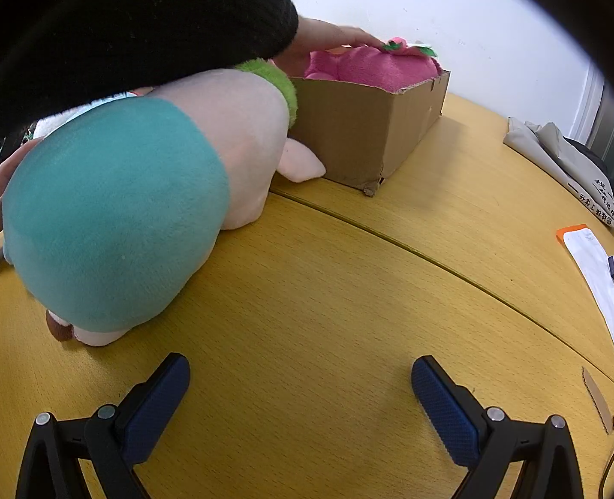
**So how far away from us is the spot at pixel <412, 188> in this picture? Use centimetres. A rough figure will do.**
Roughly 20 cm.

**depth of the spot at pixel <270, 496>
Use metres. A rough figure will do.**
Roughly 0.07 m.

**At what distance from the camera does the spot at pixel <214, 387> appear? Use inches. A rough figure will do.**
Roughly 4 in.

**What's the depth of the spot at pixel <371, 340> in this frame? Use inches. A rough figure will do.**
Roughly 4 in.

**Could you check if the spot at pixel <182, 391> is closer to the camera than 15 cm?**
Yep.

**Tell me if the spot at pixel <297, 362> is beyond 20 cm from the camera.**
Nope.

